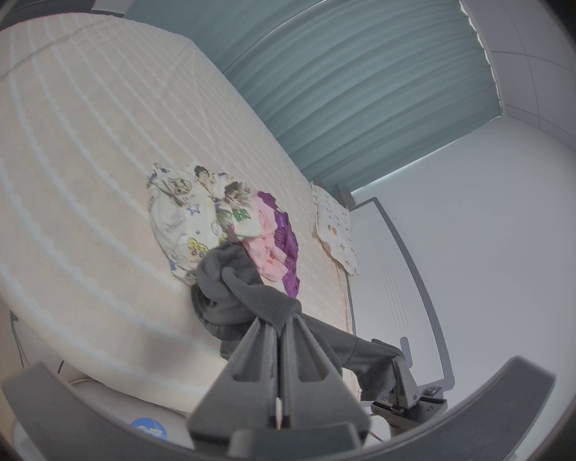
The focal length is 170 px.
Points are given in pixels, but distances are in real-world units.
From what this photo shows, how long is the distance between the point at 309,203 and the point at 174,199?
3.127 ft

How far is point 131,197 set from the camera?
236mm

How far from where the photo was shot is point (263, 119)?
140.4cm

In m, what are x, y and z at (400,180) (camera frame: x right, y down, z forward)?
(1.085, -0.467, 1.451)

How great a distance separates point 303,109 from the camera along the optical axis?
1329mm

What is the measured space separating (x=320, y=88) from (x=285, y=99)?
317 mm

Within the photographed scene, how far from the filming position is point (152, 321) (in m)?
0.198

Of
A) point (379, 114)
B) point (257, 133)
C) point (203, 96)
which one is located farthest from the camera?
point (379, 114)

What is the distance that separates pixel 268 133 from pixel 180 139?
867 millimetres

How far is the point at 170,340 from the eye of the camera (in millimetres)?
207

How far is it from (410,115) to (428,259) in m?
1.329

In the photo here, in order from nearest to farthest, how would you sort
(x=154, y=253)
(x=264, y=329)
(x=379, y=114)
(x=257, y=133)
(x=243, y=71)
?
(x=264, y=329), (x=154, y=253), (x=257, y=133), (x=243, y=71), (x=379, y=114)

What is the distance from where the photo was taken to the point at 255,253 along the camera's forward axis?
40.3 cm

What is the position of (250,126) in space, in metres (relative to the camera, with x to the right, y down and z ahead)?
(-0.209, -0.597, 0.876)

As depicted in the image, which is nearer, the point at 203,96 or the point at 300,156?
the point at 203,96

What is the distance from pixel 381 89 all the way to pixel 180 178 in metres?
1.743

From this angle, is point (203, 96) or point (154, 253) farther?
point (203, 96)

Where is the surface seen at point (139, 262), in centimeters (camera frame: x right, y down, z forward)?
(-23.7, 5.4, 21.8)

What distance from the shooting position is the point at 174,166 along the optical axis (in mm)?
344

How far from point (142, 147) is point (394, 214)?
151.3 cm

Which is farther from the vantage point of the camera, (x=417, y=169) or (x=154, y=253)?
(x=417, y=169)

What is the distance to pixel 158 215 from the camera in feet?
0.756

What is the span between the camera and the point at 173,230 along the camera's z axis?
234 mm
